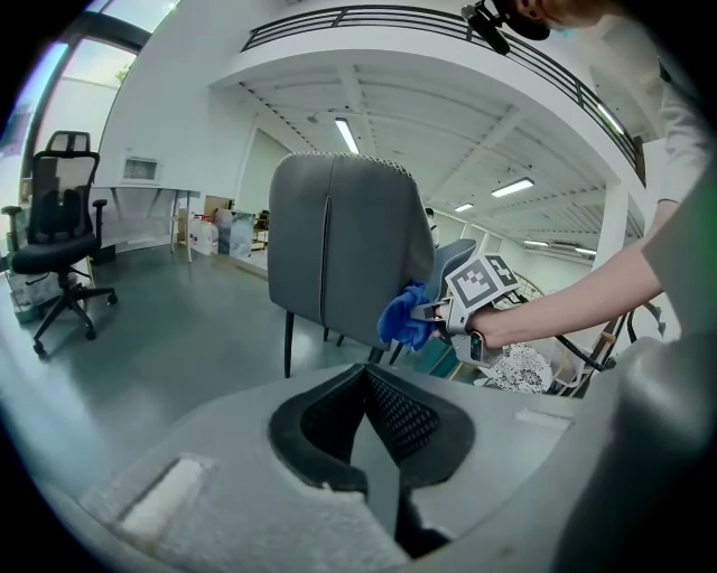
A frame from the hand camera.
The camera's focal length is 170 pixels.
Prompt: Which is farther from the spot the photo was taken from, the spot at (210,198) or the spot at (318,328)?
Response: The spot at (210,198)

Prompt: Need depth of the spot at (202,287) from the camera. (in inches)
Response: 43.2 in

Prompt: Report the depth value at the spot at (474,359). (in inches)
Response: 8.3 in

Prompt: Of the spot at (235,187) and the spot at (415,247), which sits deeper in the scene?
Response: The spot at (235,187)

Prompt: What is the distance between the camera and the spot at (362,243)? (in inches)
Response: 12.1 in

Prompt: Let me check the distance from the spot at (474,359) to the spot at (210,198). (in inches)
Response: 139.2 in

